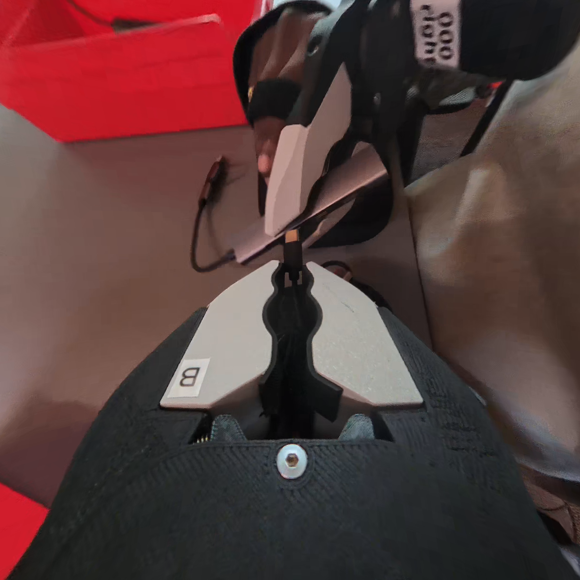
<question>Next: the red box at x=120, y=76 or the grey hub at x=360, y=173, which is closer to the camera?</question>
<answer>grey hub</answer>
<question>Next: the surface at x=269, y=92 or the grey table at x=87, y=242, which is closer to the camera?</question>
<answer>surface at x=269, y=92</answer>
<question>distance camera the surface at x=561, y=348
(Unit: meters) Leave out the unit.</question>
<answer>0.150</answer>
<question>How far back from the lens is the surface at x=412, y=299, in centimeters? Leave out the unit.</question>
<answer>20.9</answer>
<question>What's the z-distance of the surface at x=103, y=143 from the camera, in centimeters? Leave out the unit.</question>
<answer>33.0</answer>
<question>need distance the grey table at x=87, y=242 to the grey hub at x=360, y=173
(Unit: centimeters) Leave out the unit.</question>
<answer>29.6</answer>
